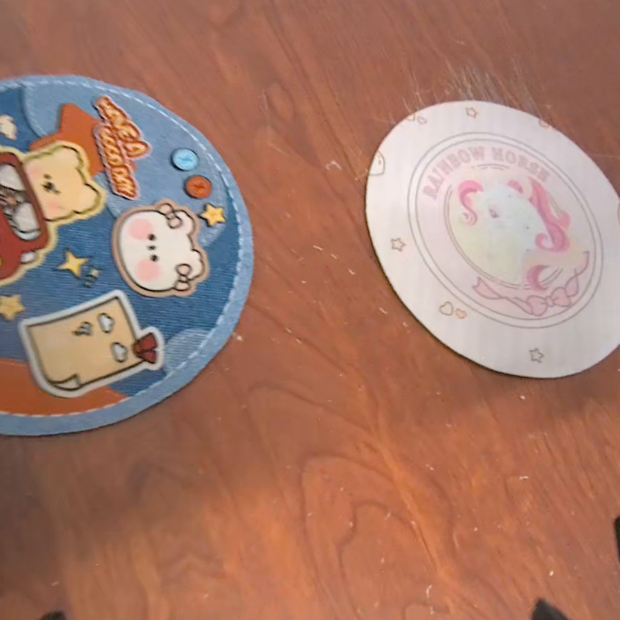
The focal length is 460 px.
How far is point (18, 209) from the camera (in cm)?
22.9
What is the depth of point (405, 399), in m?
0.235
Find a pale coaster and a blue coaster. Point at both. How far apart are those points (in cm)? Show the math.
Pale coaster: pixel (499, 223), depth ≈ 28.0 cm
Blue coaster: pixel (44, 266), depth ≈ 22.3 cm
Gap across the image ≈ 24.5 cm
Depth gap = 28.0 - 22.3 = 5.7 cm
Distance = sqrt(gap across the image^2 + depth gap^2) = sqrt(24.5^2 + 5.7^2) = 25.2 cm
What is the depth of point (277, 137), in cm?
27.2
